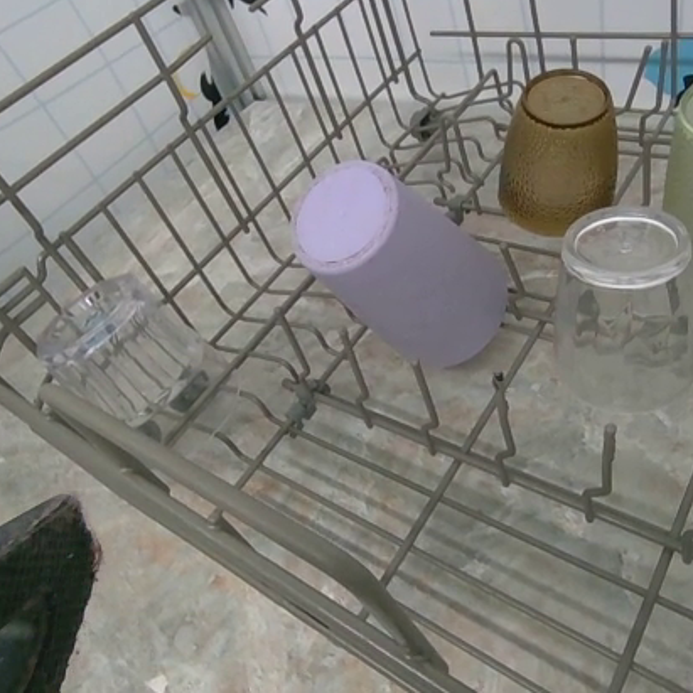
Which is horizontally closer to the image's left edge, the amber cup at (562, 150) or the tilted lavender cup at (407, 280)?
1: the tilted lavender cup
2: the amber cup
1
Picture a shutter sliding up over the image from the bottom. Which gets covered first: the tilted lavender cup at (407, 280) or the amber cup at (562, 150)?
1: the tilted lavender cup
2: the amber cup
1
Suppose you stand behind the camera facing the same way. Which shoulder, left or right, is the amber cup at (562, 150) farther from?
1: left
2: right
1
